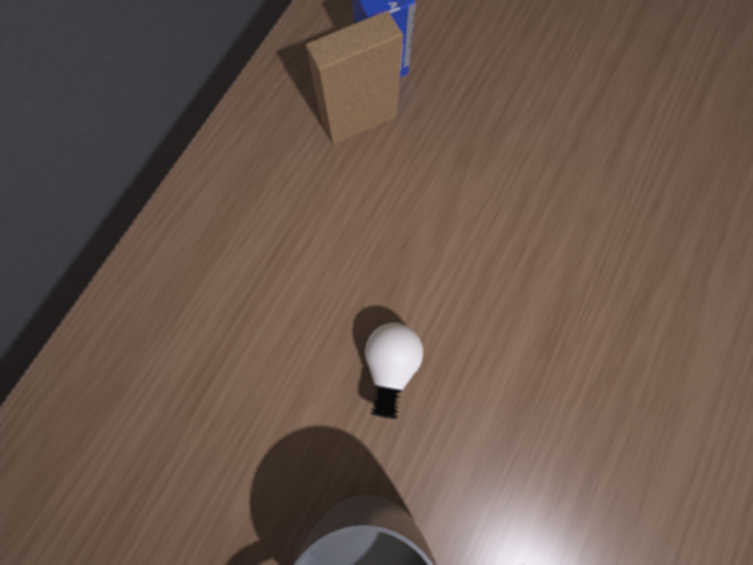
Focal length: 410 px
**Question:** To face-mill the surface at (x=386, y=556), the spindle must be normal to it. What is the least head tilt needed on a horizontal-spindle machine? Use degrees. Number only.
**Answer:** 90

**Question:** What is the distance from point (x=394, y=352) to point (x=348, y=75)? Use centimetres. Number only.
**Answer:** 16.3

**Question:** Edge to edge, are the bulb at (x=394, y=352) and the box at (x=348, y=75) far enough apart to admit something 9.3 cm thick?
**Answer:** Yes

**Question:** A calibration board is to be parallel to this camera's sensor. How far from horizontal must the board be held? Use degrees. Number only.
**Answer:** 13

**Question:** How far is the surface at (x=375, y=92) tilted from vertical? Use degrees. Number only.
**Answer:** 0

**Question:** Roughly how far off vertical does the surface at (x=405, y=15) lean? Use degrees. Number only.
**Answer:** 0

